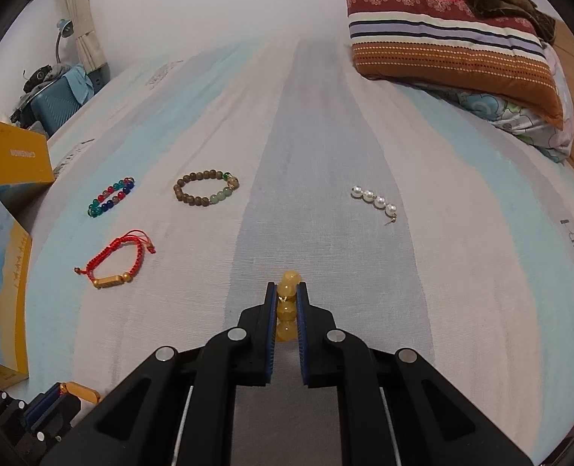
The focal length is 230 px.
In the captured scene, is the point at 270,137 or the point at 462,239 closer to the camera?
the point at 462,239

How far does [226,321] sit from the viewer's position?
14.6 cm

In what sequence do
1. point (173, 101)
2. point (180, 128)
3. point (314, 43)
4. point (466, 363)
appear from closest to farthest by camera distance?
point (466, 363) → point (180, 128) → point (173, 101) → point (314, 43)

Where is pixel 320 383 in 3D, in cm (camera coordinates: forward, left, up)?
(6.4, -1.1, -5.0)

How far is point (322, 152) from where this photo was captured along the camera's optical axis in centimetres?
26.4

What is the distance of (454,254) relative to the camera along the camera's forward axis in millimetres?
168

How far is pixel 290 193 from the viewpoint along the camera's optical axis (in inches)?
8.62

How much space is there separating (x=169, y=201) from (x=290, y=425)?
22.6cm

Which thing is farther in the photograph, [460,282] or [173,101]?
[173,101]

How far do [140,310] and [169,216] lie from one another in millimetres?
97

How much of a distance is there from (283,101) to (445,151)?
30.0cm

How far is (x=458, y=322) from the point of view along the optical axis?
5.22 inches

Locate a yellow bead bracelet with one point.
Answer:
(285, 308)

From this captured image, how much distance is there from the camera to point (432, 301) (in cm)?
14.6

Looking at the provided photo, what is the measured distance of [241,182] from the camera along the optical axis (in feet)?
0.761

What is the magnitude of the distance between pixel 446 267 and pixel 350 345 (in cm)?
14.5

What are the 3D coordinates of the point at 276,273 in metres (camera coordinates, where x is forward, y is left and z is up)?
(0.168, 0.008, -0.030)

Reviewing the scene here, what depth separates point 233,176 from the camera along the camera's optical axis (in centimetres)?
22.7

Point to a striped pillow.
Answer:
[452, 49]
